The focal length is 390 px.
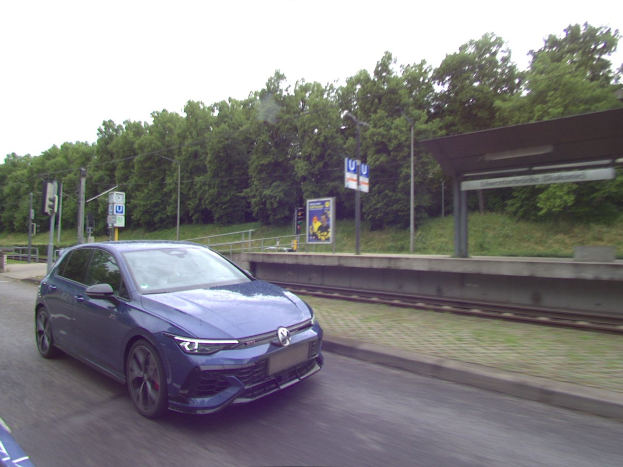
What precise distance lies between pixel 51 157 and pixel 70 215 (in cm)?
2112

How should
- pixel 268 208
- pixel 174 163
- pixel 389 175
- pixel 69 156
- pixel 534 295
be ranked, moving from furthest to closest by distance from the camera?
pixel 69 156
pixel 174 163
pixel 268 208
pixel 389 175
pixel 534 295

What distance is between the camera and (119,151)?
5858 centimetres

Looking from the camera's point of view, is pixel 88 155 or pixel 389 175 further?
pixel 88 155

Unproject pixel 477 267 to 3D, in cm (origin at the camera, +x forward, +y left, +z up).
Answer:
(983, -413, -83)

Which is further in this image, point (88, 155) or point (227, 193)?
point (88, 155)

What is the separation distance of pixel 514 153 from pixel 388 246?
22263 mm

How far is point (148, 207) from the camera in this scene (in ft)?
172

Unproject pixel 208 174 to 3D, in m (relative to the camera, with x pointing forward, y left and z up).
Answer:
(46.35, 12.46, 6.92)

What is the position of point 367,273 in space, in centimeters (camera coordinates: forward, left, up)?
(1262, -180, -125)

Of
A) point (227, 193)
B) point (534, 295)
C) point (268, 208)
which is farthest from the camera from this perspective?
point (227, 193)

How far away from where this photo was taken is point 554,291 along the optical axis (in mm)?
9387

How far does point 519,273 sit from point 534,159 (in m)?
3.82

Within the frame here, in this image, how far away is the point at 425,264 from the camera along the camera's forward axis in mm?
10686

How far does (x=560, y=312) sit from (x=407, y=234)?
24.0 meters

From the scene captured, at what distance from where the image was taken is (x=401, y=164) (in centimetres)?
3281

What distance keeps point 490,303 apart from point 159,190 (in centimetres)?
5154

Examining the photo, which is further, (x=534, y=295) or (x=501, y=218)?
(x=501, y=218)

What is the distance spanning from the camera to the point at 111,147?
5966 cm

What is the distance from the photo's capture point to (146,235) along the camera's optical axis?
5313 centimetres

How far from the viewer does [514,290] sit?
9946mm

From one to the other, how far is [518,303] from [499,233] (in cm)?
2093

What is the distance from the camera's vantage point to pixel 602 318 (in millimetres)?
7718
